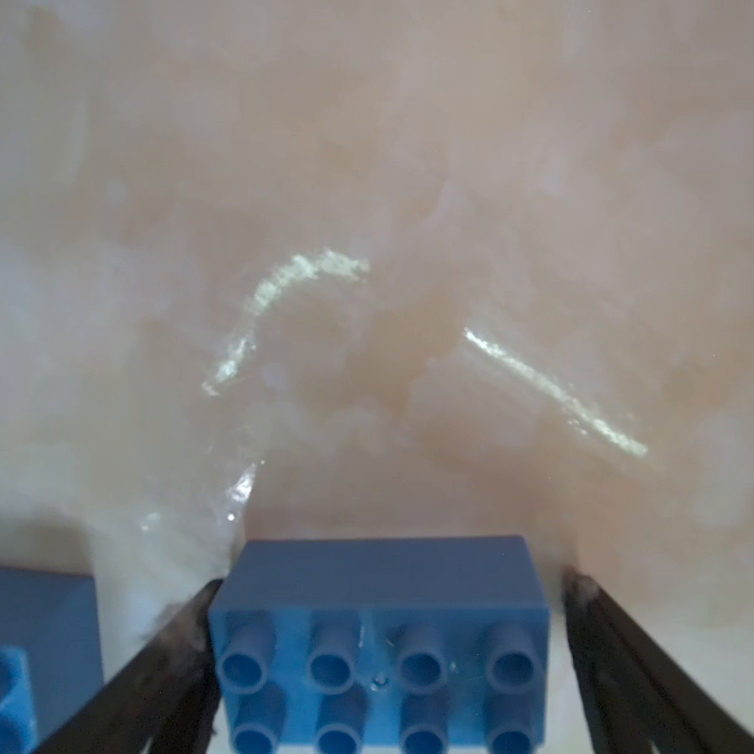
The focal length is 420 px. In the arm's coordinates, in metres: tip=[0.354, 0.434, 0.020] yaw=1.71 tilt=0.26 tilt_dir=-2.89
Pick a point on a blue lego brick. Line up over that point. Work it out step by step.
Blue lego brick: at (380, 626)
Going straight down, the gripper lands at: (391, 612)
Offset right in the picture: about -0.001 m
Offset up in the picture: about 0.011 m (measured in the arm's xy plane; from this camera angle, the point appears below the landing spot)
Picture right, in the arm's axes = (cos(yaw), sin(yaw)) = (cos(1.71), sin(1.71)) = (-0.139, 0.990)
Picture up, in the arm's axes = (-sin(yaw), cos(yaw)) = (-0.990, -0.139)
Move = offset right * picture right + offset up * picture up = -0.001 * (-0.139, 0.990) + 0.011 * (-0.990, -0.139) = (-0.011, -0.003) m
Goal = tip + move = (0.354, 0.434) + (-0.011, -0.003) = (0.343, 0.431) m
Distance to move = sqrt((-0.011)^2 + (-0.003)^2) = 0.011 m
Lined up to begin with (within 0.02 m)? 0.011 < 0.02, so yes
